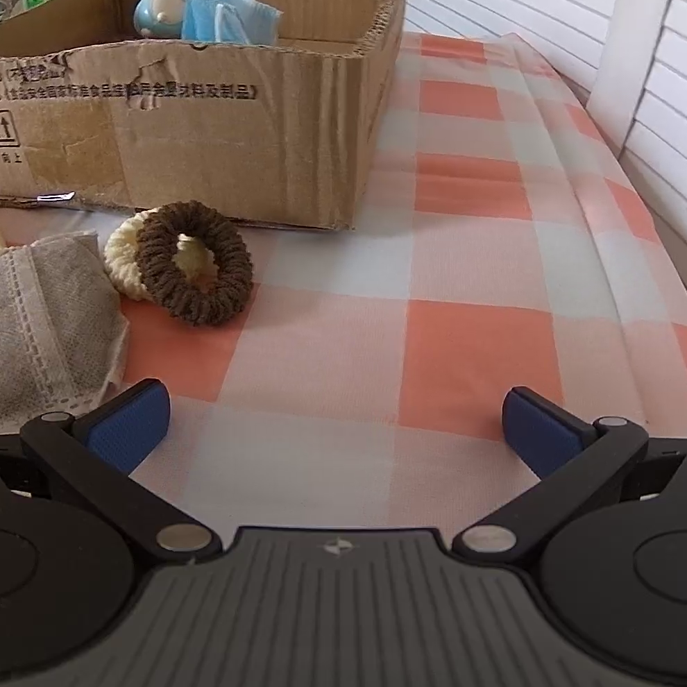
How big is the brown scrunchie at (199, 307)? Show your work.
Physical span ≈ 4.6 cm
Edge pixels: (165, 206), (223, 322)
Span in the image = √((223 − 165)² + (322 − 206)²) = 130 px
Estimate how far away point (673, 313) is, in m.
0.18
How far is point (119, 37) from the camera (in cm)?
38.7
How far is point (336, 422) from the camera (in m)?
0.15
